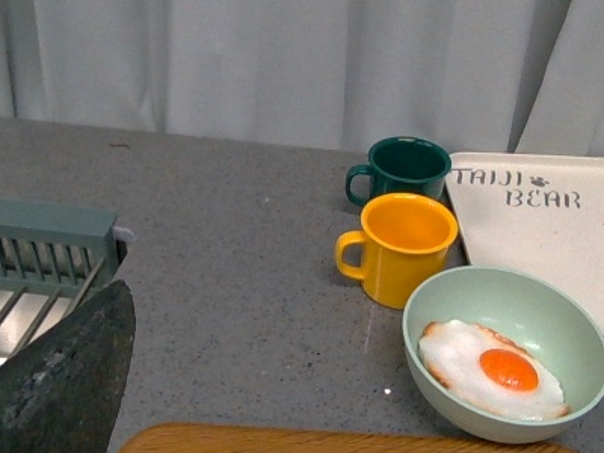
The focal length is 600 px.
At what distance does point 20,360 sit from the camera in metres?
0.079

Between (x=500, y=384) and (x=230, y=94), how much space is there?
0.430m

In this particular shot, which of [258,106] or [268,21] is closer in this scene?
[268,21]

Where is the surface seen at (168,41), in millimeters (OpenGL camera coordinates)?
(-146, 202, -653)

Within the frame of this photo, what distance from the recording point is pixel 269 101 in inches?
26.46

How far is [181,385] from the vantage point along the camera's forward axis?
1.402 ft

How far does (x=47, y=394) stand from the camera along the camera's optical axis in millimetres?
75

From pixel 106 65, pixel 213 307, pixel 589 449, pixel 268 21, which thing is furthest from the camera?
pixel 106 65

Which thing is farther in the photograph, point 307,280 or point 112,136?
point 112,136

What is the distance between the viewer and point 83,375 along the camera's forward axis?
0.083m

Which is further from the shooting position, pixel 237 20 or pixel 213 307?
pixel 237 20

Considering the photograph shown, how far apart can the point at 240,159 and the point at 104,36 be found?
198mm

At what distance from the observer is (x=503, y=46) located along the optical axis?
591 mm

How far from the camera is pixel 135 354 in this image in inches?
17.71

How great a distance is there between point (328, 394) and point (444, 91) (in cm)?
36.2

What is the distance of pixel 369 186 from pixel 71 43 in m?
0.362

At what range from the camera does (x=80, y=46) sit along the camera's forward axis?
2.169 ft

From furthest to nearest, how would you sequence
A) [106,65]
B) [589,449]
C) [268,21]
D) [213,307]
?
[106,65] → [268,21] → [213,307] → [589,449]

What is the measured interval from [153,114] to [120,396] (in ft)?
2.155

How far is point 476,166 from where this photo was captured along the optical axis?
0.664 m

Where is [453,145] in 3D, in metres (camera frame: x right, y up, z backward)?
(0.172, 0.091, -0.672)

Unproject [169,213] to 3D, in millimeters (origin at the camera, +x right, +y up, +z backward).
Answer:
(-128, 13, -594)

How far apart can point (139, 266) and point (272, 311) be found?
128mm
